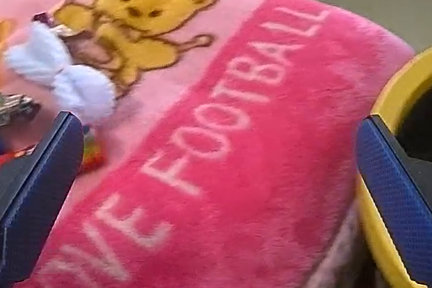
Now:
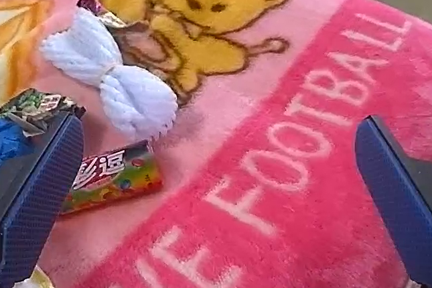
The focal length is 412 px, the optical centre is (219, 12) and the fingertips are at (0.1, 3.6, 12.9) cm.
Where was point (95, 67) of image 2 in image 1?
[48, 69]
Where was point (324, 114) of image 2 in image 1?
[243, 94]
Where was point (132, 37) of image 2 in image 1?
[82, 44]
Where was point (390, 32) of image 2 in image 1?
[306, 21]
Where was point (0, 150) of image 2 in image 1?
out of view
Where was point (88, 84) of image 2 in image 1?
[43, 84]
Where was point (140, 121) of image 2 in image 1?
[84, 108]
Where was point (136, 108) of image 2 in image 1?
[80, 97]
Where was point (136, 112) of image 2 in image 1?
[80, 101]
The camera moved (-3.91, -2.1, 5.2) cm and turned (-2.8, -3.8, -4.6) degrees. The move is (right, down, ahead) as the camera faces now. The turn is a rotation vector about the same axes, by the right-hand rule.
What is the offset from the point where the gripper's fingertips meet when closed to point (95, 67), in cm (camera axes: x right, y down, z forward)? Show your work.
Match in image 1: (48, 69)
Lens distortion: significant, but it mostly cancels in the depth
With the camera's turn undone = (48, 69) rotated by (2.8, 3.8, 4.6) degrees = (77, 35)
Parallax in y = 35 - 67 = -32 px
Pixels from centre = 35 - 12 = 23 px
Depth = (focal length · move down - pixels from centre · move ahead) / parallax = (412 · (-2.1) - 23 · 5.2) / (-32) = (-865.2 - 119.6) / (-32) = -984.8 / (-32) = 30.8 cm
Right of the camera ≈ -9.7 cm
Down from the camera ≈ 4.3 cm
From the fingertips = (right, down, depth) - fingertips = (-9.7, 4.3, 30.8) - (0.1, 3.6, 12.9) = (-9.8, 0.7, 17.9) cm
Between the fingers? no
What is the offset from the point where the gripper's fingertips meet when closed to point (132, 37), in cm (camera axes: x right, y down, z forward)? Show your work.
Match in image 1: (82, 44)
Lens distortion: small
With the camera's turn undone = (82, 44) rotated by (2.8, 3.8, 4.6) degrees = (111, 14)
Parallax in y = 14 - 37 = -23 px
Pixels from centre = 14 - 12 = 2 px
Depth = (focal length · move down - pixels from centre · move ahead) / parallax = (412 · (-2.1) - 2 · 5.2) / (-23) = (-865.2 - 10.4) / (-23) = -875.6 / (-23) = 38.1 cm
Right of the camera ≈ -8.2 cm
Down from the camera ≈ 2.3 cm
From the fingertips = (right, down, depth) - fingertips = (-8.2, 2.3, 38.1) - (0.1, 3.6, 12.9) = (-8.3, -1.3, 25.2) cm
Between the fingers? no
